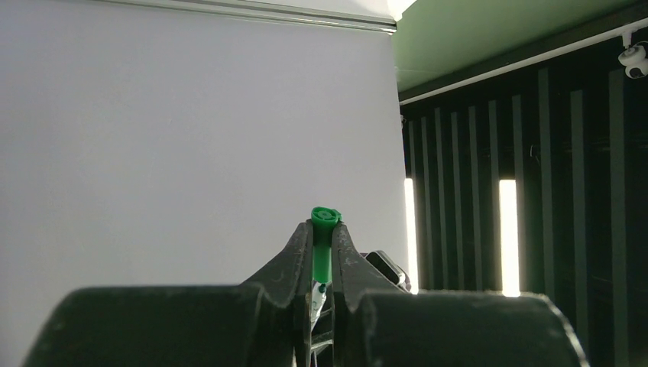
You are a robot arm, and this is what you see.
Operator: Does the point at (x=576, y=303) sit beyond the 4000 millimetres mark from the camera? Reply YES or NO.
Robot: NO
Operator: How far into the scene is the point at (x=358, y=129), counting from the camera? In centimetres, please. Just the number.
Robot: 92
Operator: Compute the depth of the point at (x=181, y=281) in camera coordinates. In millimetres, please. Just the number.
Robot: 735
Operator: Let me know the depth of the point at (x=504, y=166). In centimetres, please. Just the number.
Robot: 239
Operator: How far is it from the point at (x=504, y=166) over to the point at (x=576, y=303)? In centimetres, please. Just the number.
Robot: 98
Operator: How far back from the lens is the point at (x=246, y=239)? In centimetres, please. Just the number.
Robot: 79
